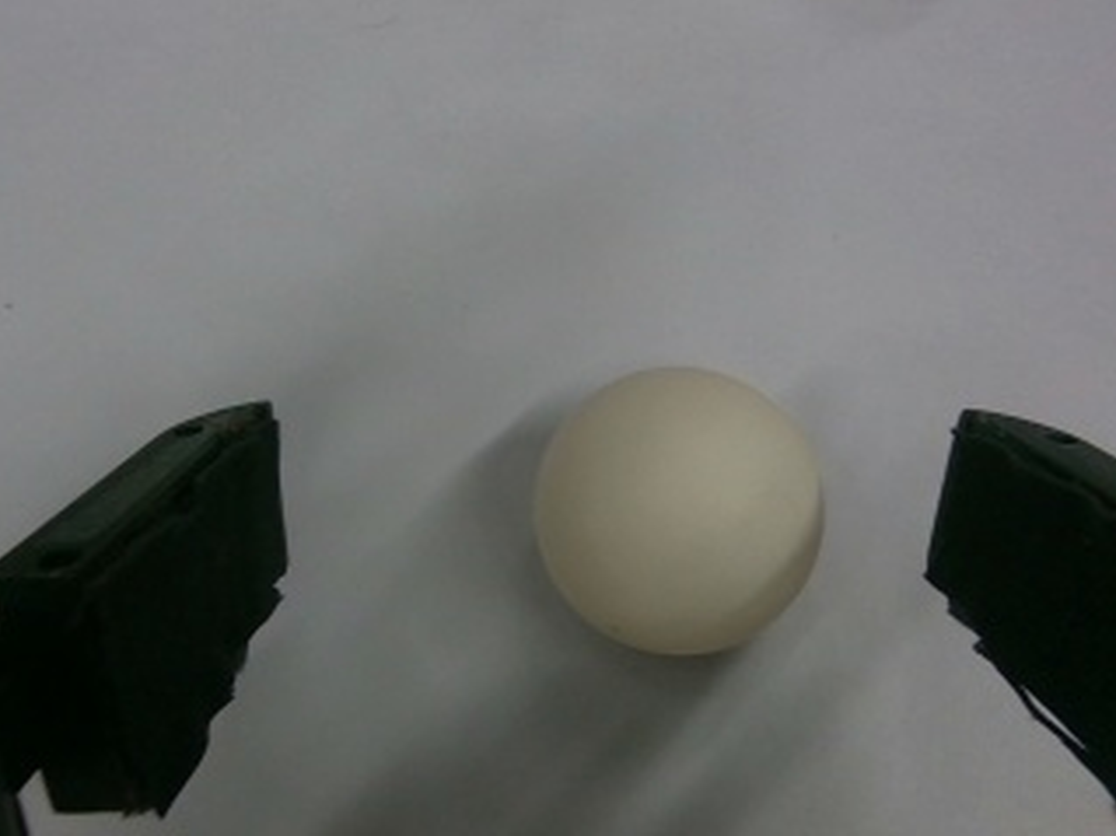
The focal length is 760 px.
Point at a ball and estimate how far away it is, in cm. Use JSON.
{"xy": [680, 484], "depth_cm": 9.3}
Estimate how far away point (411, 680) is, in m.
0.118
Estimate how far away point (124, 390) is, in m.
0.130
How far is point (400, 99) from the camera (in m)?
0.154
